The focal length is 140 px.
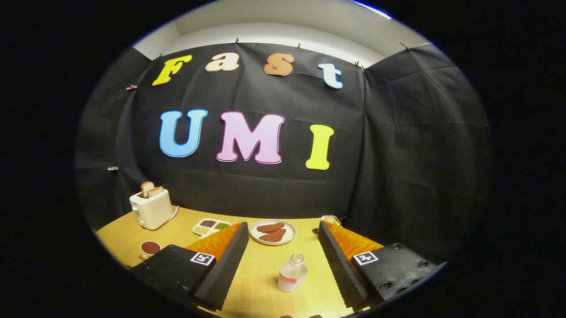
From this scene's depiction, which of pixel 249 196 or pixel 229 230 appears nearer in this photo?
pixel 229 230

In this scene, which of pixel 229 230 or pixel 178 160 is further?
pixel 178 160

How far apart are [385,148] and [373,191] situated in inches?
12.28

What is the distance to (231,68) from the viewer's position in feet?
2.107

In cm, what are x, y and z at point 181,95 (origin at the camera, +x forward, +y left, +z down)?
(60.0, 63.3, -48.4)

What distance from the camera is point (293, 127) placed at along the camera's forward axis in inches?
30.01

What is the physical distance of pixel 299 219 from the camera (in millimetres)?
726

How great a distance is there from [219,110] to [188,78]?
15.78 inches

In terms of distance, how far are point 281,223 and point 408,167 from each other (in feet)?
2.507

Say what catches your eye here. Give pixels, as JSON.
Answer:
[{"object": "clear bottle", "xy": [291, 274]}, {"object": "wooden table", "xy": [261, 274]}, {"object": "white toaster", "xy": [151, 208]}, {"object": "cup", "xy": [150, 248]}]

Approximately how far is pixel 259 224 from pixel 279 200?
20.8 centimetres

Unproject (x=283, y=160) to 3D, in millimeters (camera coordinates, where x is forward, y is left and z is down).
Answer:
(767, 14, -30)

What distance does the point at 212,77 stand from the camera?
24.74 inches

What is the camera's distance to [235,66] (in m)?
0.643

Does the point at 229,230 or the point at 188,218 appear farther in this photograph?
the point at 188,218

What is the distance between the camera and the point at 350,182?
874 mm

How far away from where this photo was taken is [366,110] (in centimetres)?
84.9

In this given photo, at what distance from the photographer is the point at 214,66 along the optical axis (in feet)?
2.010
